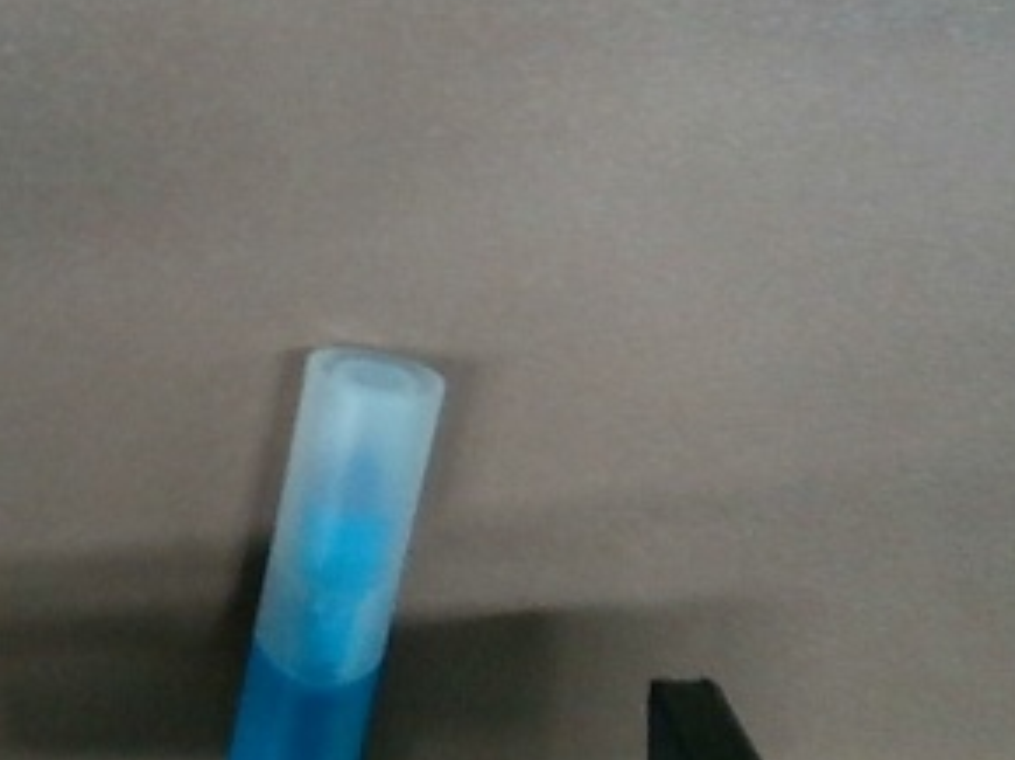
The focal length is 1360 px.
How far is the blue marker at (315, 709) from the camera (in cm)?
16.2
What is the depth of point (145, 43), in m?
0.149
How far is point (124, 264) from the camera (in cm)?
15.4
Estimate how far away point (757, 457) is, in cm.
15.9
